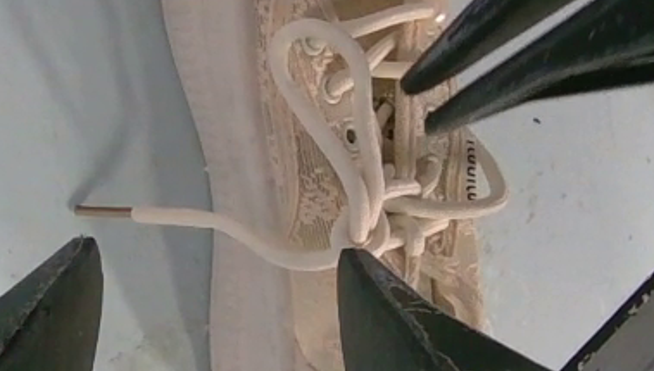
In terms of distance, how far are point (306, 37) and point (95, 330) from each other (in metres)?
0.11

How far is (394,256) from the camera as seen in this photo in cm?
23.1

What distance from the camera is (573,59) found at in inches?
6.81

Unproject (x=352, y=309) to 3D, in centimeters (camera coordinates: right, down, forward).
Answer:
(0.4, 2.2, 13.3)

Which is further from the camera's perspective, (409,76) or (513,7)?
(409,76)

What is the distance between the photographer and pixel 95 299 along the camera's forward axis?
0.14 metres

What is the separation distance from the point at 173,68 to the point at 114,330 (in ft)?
0.30

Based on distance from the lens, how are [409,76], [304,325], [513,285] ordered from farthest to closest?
1. [513,285]
2. [304,325]
3. [409,76]

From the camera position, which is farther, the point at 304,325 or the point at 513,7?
the point at 304,325

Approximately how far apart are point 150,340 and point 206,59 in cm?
10.2

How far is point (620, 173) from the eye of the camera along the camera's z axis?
435 millimetres

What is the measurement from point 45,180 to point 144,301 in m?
0.06

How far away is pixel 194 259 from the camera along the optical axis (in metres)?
0.26

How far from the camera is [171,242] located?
0.26 metres

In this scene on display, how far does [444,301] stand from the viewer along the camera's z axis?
0.26 metres

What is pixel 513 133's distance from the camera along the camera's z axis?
1.210ft

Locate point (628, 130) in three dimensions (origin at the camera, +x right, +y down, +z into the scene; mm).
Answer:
(164, -31, 433)

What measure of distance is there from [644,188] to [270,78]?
12.31 inches

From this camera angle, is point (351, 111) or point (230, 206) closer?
point (351, 111)

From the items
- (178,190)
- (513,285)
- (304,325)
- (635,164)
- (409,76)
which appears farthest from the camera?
(635,164)

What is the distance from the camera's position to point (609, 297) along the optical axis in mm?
448

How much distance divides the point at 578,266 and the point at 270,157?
25.9 centimetres

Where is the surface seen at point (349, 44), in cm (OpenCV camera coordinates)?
(0.6, -4.0, 21.3)
